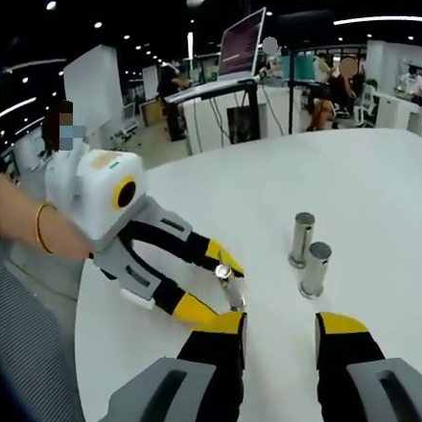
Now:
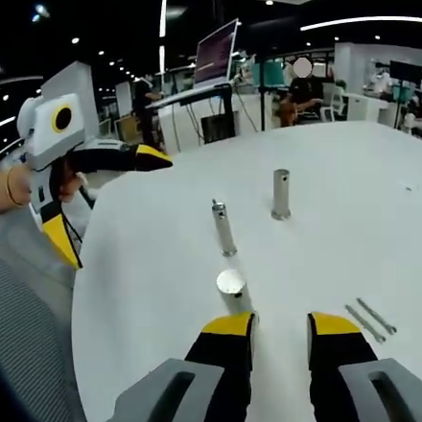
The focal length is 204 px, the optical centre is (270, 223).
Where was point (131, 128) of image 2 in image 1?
[157, 113]
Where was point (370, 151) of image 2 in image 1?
[404, 169]
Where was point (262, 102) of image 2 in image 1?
[291, 96]
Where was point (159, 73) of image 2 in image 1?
[188, 58]
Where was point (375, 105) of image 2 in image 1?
[406, 108]
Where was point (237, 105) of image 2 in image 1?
[263, 100]
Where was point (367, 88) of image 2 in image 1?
[399, 89]
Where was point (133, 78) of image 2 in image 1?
[161, 62]
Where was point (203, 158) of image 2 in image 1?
[224, 162]
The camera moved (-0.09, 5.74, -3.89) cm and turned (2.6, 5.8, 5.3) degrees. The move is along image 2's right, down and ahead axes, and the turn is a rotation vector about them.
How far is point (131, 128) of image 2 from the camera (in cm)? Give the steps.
In image 1: (157, 113)
Lens distortion: too large to triangulate
Depth ≈ 335.6 cm
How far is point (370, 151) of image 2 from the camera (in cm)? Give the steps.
In image 1: (404, 169)
Lens distortion: too large to triangulate
Depth ≈ 48.8 cm
